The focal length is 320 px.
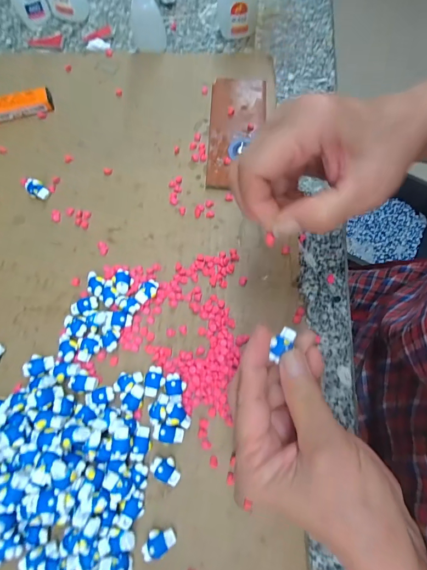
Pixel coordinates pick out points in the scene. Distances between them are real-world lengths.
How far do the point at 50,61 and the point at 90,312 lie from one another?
1.000 ft

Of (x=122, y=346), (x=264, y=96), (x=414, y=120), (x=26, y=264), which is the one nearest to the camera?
(x=414, y=120)

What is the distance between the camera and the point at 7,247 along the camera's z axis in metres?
0.300

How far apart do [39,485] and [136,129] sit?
1.057 ft

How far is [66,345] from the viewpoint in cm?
26.1

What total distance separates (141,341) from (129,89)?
10.97 inches

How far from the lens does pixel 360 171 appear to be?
0.576ft

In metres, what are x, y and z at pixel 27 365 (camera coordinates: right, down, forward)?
(-0.142, 0.062, 0.256)

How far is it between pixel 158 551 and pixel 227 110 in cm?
37.9

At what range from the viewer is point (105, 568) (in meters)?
0.210

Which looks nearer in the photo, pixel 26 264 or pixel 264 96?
pixel 26 264

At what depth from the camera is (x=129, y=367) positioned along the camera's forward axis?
262mm

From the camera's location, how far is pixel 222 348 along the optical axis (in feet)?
0.849

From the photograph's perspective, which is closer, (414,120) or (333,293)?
(414,120)

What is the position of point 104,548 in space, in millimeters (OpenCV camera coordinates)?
(-72, 176, 217)

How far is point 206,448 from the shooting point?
24.0 cm

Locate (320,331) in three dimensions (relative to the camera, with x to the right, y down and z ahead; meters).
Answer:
(0.092, 0.040, 0.267)

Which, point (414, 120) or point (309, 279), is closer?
point (414, 120)

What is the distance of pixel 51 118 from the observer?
0.352 metres

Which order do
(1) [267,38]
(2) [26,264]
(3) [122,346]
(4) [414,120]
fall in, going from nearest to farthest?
(4) [414,120]
(3) [122,346]
(2) [26,264]
(1) [267,38]

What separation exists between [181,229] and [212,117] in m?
0.132

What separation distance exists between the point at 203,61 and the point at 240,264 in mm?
255

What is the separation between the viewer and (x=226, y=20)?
37.9 cm
